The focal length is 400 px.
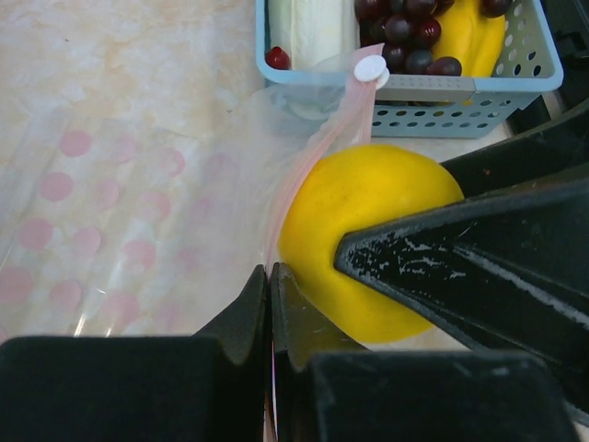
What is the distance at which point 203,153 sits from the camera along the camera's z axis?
0.324 m

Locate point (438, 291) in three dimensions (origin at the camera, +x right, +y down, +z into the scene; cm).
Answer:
(4.3, 2.1, 12.2)

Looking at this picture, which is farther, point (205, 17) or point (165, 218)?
point (205, 17)

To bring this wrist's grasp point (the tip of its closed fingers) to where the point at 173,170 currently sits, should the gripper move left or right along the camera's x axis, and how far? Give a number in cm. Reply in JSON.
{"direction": "left", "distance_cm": 9.0}

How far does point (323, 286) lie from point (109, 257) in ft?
0.681

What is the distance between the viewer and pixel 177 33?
0.366 meters

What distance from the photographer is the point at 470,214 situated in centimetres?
11.0

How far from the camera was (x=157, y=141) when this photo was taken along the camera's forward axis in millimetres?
324

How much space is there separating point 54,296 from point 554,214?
296 mm

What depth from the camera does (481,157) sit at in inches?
6.77

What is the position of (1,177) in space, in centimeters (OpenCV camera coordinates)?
(-23.2, -3.5, 29.9)

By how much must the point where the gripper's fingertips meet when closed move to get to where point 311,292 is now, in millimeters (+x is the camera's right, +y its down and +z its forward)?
(14, 6, -7)

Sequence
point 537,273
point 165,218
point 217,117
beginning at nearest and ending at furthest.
1. point 537,273
2. point 165,218
3. point 217,117

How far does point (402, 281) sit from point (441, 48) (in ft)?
0.794

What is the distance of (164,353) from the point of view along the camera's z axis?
3.3 centimetres

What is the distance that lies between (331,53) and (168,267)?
0.195 m

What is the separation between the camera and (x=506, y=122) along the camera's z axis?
1.191 feet

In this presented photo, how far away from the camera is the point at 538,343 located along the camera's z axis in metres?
0.113

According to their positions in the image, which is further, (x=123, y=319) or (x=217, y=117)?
(x=217, y=117)

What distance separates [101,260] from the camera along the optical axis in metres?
0.285

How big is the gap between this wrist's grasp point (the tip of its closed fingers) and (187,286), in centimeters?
15.6

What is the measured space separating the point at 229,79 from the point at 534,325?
0.312m

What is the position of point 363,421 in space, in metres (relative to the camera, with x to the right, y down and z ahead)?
(0.005, 0.015, 0.030)

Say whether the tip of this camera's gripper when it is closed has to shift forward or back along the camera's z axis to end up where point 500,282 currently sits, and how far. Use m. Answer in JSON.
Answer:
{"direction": "back", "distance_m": 0.036}

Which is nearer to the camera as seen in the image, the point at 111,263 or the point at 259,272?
the point at 259,272

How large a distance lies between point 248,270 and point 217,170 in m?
0.086

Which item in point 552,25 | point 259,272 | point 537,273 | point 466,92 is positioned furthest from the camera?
point 552,25
